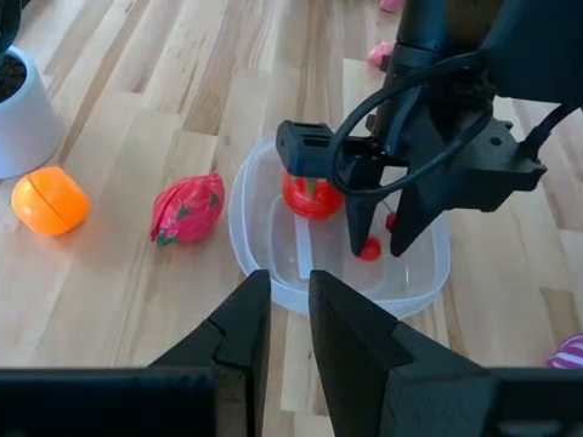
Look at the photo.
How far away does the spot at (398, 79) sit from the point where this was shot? 23.3 centimetres
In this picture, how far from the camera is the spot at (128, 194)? 34.2 centimetres
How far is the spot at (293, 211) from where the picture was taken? 36.2 centimetres
